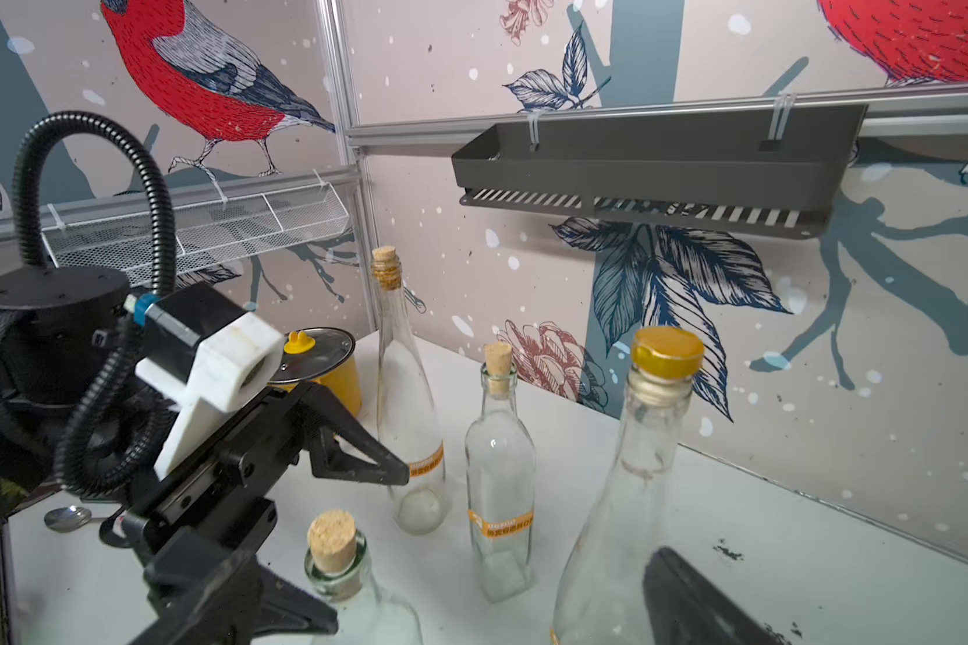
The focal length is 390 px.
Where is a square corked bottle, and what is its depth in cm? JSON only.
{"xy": [503, 459], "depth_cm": 33.2}
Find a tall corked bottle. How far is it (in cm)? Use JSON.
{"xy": [406, 392], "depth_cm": 40.9}
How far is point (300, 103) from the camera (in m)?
0.774
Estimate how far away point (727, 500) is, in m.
0.508
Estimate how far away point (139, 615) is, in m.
0.432
